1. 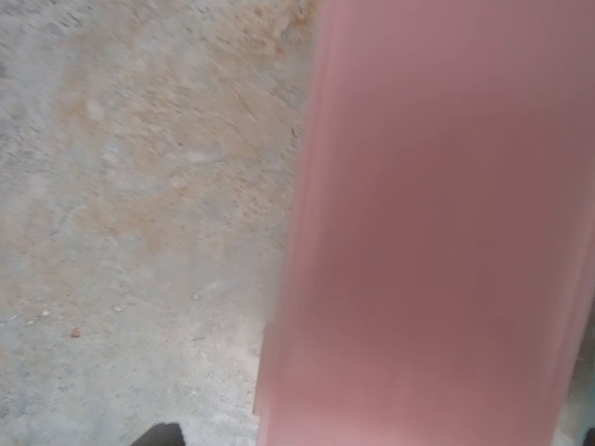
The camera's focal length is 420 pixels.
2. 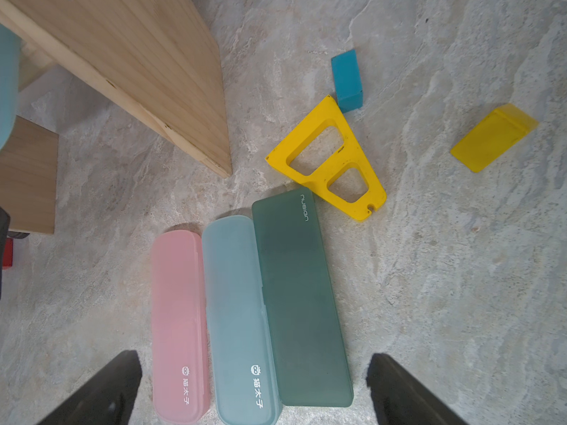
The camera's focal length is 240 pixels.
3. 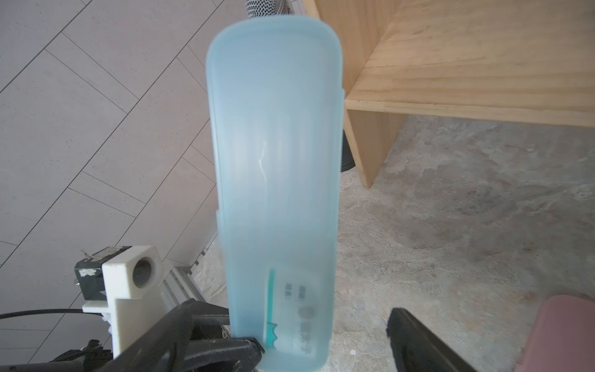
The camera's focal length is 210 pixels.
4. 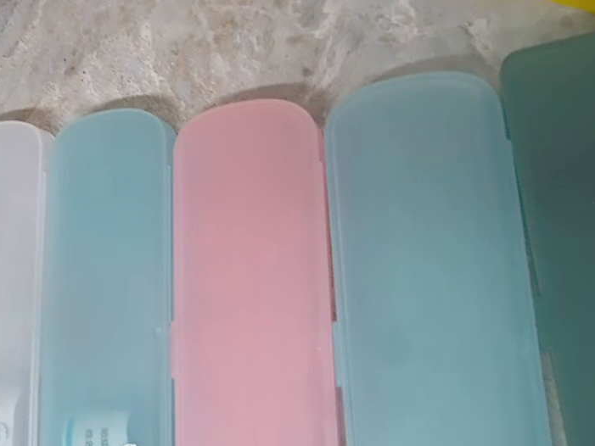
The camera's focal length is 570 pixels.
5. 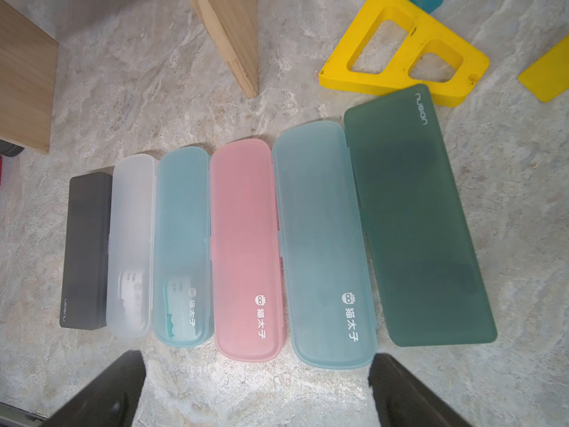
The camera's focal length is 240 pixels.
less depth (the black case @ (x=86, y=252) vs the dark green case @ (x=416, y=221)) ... The dark green case
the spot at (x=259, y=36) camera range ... 0.30 m
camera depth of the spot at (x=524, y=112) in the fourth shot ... 0.24 m
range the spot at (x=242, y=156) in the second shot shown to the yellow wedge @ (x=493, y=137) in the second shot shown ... 0.25 m
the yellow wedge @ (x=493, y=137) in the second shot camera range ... 0.23 m
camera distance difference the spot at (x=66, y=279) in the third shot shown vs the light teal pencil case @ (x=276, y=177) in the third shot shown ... 0.33 m
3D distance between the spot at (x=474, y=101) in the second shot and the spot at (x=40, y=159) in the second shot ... 0.66 m
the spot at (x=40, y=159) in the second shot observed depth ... 0.41 m
